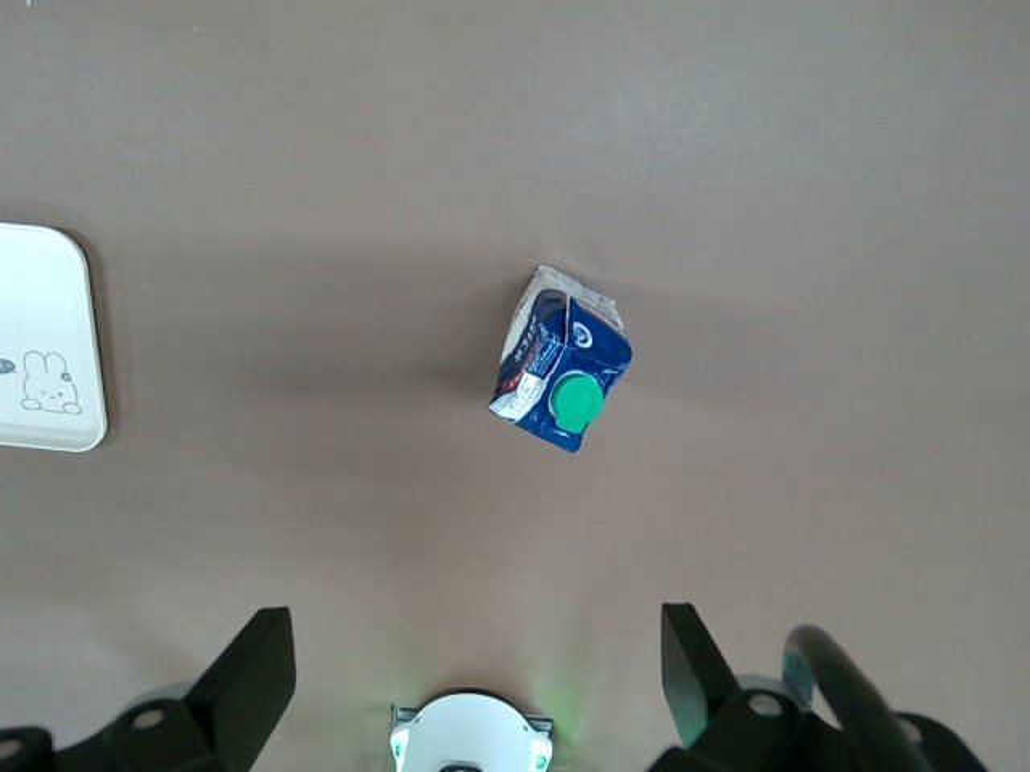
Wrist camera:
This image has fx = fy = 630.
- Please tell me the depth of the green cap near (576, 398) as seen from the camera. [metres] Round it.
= 0.38
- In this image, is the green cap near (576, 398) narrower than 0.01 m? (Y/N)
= N
